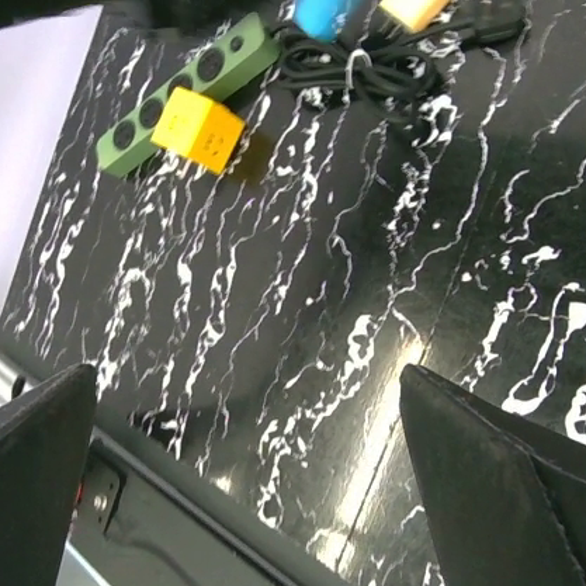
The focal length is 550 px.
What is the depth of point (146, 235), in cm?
63.1
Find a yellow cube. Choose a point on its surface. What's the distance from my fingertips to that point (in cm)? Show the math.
Where the fingertips would meet: at (246, 375), depth ≈ 14.9 cm
Yellow cube: at (196, 128), depth ≈ 52.9 cm
Ahead = object depth − fingertip depth = 52.9 − 14.9 = 38.0 cm
Right of the fingertips ≈ -5.3 cm
Down from the fingertips ≈ -18.8 cm
Total distance = √(ahead² + right² + down²) = √(38.0² + (-5.3)² + (-18.8)²) = 42.7 cm
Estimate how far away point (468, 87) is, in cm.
43.7
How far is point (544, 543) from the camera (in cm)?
7.5
